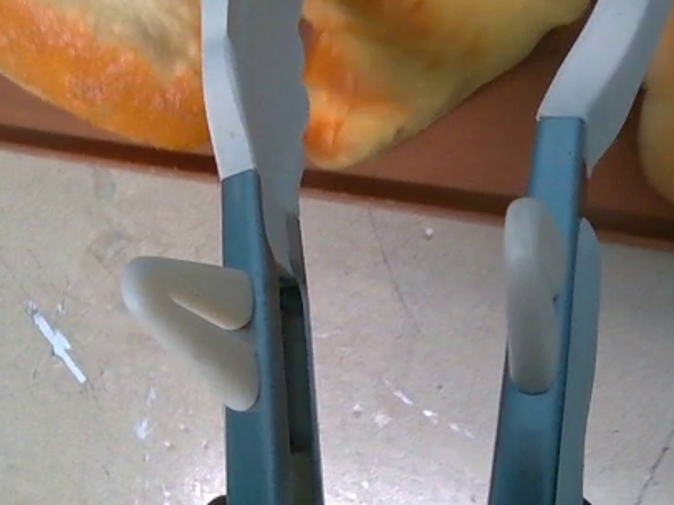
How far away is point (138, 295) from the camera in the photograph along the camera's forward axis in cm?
8.2

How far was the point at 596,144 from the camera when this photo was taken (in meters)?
0.09

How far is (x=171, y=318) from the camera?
8.3 centimetres

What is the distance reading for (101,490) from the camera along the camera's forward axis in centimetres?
23.6

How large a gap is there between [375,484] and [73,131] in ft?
0.53

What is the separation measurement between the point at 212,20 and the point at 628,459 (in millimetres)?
154

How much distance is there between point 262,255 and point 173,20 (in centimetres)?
10.3

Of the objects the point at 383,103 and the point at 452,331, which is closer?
the point at 383,103

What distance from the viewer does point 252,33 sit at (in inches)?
4.51

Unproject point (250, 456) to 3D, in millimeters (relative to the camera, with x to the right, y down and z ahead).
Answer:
(-11, 26, 83)

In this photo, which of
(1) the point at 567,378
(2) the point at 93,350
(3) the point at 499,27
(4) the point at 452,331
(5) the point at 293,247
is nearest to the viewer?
(1) the point at 567,378

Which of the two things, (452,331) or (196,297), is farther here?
(452,331)

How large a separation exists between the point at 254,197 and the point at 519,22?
92 mm

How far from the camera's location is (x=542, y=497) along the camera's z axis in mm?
73

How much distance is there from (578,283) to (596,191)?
10.8 cm

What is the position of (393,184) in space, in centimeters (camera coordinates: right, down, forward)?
(1.7, -2.0, 19.9)

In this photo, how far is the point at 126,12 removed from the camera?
0.17m

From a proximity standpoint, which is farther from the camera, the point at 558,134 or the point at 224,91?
the point at 224,91

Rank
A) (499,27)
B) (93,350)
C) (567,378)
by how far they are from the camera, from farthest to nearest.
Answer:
(93,350) > (499,27) > (567,378)

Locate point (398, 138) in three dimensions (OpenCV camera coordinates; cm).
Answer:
(1.7, -3.2, 18.4)

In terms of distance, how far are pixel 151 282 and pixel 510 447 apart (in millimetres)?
49

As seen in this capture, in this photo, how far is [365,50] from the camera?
16.5 cm

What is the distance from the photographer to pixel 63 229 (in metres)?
0.24
